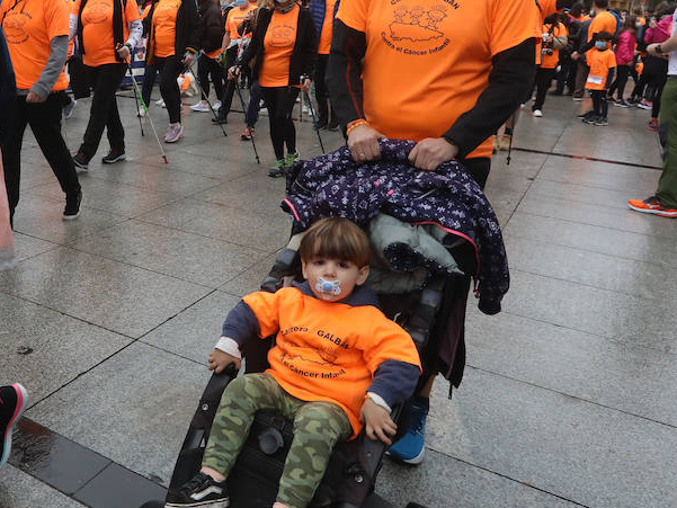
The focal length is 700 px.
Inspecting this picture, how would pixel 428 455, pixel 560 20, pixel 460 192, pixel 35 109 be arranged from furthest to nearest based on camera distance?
pixel 560 20
pixel 35 109
pixel 428 455
pixel 460 192

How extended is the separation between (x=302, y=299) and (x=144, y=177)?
486 centimetres

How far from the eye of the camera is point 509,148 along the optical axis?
844cm

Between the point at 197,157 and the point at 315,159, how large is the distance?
18.3 feet

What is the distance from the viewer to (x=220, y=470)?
204 centimetres

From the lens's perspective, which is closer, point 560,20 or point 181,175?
point 181,175

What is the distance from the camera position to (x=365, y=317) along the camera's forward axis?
2230 mm

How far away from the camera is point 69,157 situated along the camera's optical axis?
4.96 metres

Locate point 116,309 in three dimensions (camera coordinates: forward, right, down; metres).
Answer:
(3.80, -1.23, 0.31)

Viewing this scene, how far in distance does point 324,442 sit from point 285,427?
7.1 inches

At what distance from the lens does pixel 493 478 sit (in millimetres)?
2894

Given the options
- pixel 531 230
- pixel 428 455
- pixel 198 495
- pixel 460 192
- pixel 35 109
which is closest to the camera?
pixel 198 495

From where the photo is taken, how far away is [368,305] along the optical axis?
228 cm

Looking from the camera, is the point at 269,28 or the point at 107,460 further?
the point at 269,28

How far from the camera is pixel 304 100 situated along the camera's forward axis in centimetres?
1197

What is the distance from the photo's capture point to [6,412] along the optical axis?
2.37 metres

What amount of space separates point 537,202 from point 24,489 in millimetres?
5626

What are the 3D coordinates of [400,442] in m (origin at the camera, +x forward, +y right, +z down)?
(2.88, 0.20, 0.68)

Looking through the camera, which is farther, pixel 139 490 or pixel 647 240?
pixel 647 240

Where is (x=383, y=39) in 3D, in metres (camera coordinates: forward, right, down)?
(2.66, 0.16, -0.80)

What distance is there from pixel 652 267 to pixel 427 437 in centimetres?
305

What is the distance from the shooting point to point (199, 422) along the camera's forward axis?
211 cm

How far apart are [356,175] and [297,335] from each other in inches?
24.2
